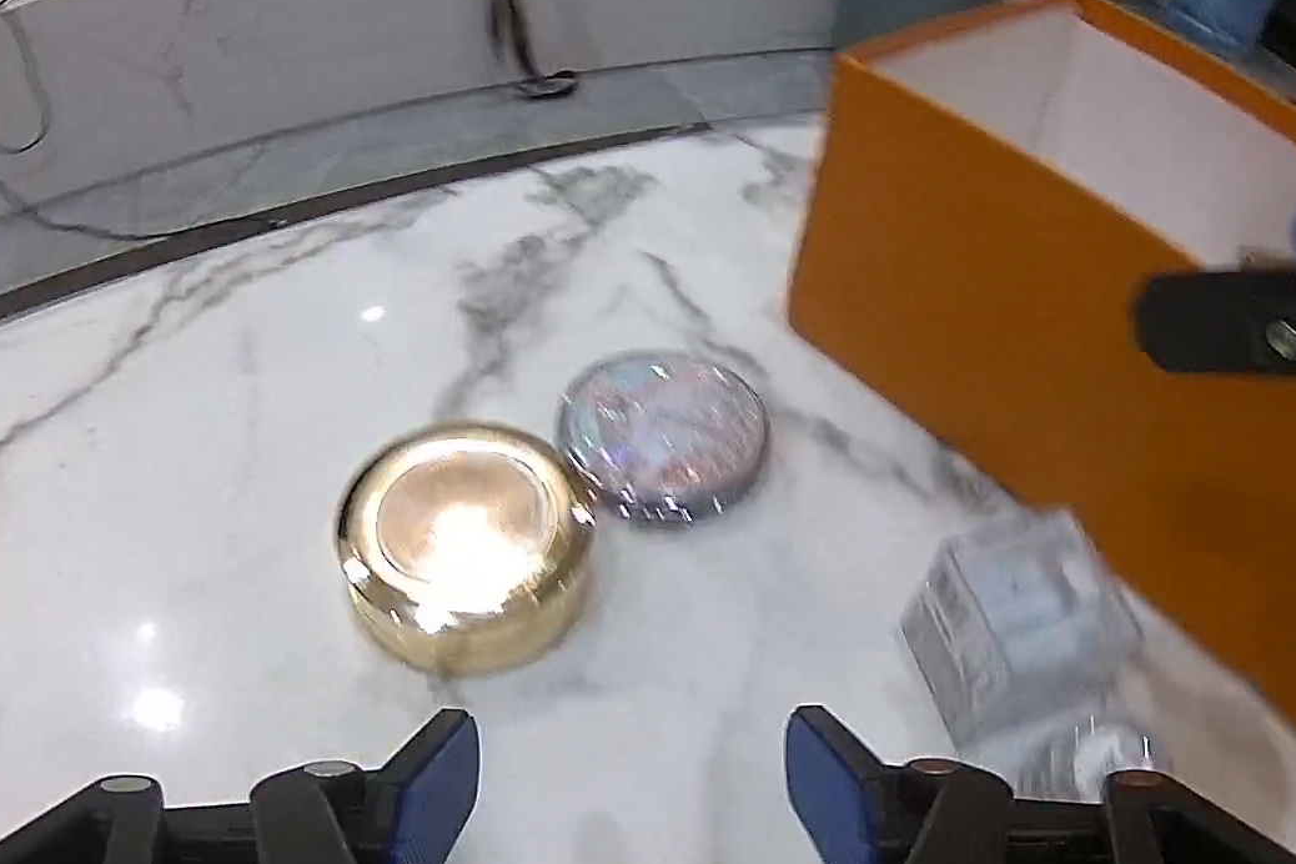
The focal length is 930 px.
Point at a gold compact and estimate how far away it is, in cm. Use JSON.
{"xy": [463, 532], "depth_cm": 25.7}
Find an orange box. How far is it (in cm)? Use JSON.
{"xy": [1018, 165], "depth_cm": 24.1}
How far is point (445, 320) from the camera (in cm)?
35.2
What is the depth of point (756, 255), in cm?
38.8
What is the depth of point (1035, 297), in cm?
26.2
